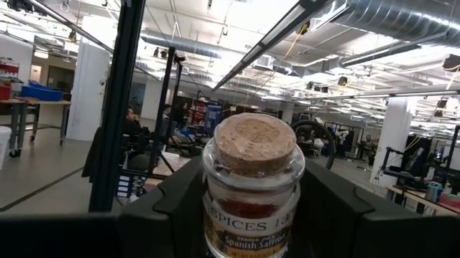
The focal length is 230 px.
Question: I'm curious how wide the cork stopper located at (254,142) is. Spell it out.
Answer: twenty-nine millimetres

